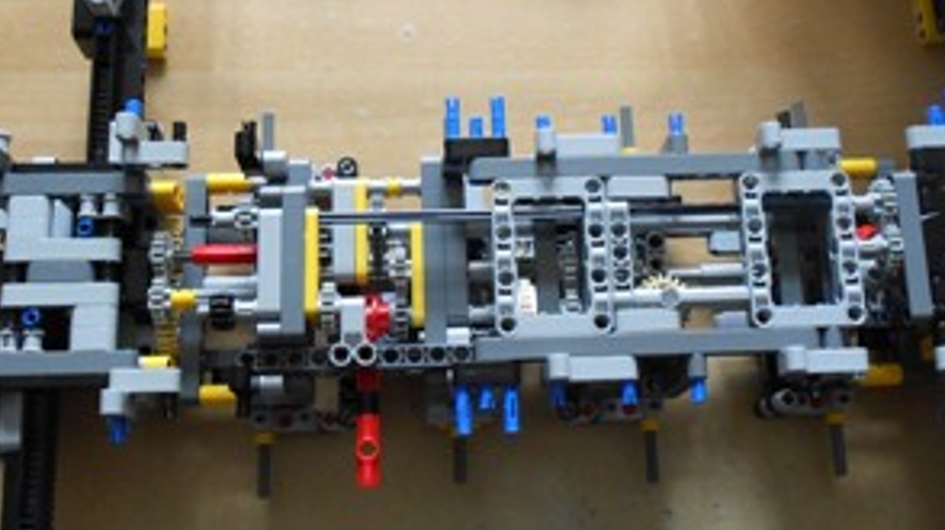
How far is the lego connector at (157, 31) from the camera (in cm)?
45.6
